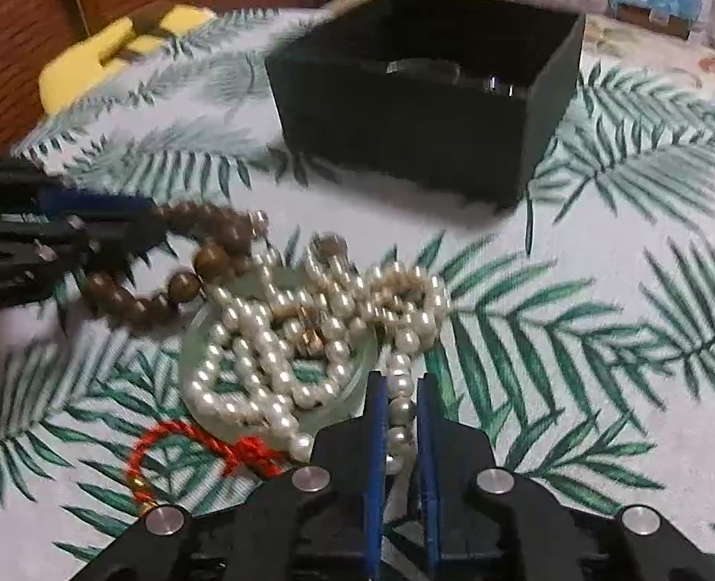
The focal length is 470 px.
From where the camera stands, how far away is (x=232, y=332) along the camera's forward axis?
0.542 ft

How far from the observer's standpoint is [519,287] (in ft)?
0.549

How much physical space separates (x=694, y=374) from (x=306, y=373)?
0.137 metres

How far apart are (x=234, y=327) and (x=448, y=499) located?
4.18 inches

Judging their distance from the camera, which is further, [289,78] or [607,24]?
[607,24]

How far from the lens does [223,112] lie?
0.943 feet

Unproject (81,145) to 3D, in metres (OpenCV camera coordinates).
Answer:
(-0.213, -0.106, 0.301)

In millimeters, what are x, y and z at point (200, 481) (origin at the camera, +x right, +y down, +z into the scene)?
(-52, 62, 137)

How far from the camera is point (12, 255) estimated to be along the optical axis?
0.132 meters

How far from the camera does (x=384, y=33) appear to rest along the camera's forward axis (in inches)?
10.65

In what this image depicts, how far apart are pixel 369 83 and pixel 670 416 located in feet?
0.561

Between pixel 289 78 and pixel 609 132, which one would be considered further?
pixel 609 132

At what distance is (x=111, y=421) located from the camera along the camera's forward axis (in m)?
0.154

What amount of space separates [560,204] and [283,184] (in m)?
0.132

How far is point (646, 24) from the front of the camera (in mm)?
1295

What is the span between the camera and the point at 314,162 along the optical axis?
23.5 centimetres

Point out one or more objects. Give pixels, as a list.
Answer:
- pearl necklace (321, 339)
- pale green jade bangle (196, 350)

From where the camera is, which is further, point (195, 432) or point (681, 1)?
point (681, 1)
